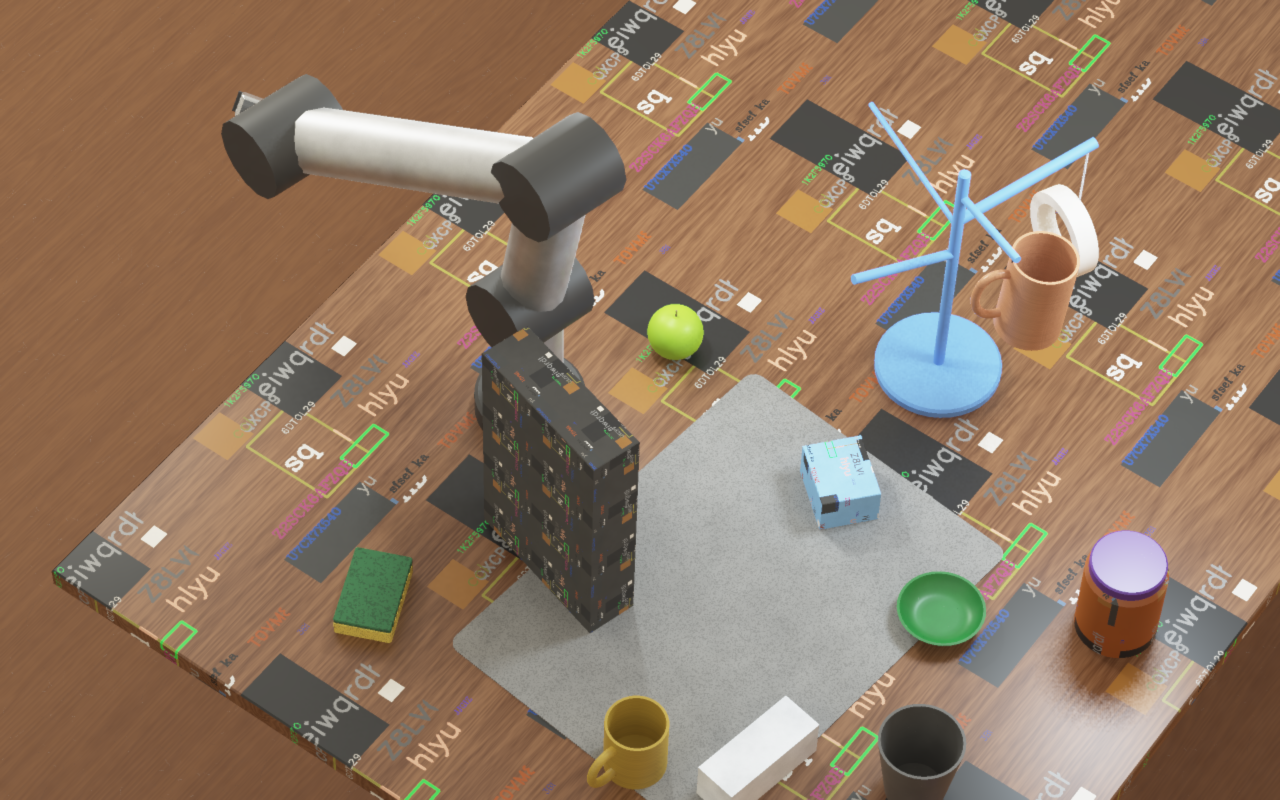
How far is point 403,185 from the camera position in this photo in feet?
13.05

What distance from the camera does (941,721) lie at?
12.982ft

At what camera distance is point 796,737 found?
3.97 meters

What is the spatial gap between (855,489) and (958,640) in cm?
20.5

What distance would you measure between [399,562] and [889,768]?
0.59 m

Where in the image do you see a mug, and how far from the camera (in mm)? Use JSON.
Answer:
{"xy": [1032, 291], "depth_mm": 4037}

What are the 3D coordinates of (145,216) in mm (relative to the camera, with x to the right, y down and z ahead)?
(-680, -252, 5266)

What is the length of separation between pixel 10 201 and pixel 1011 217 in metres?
1.53

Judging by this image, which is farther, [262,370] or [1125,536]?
[262,370]

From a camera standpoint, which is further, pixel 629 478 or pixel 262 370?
pixel 262 370

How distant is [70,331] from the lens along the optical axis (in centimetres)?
514.3

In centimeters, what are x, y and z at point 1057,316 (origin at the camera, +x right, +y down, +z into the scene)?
(44.4, -8.9, 407.8)

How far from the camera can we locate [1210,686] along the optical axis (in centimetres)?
484.4

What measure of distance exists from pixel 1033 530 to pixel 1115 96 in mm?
651

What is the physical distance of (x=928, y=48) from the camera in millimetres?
4626

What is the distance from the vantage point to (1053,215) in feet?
14.07

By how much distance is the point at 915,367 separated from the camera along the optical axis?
4315 mm
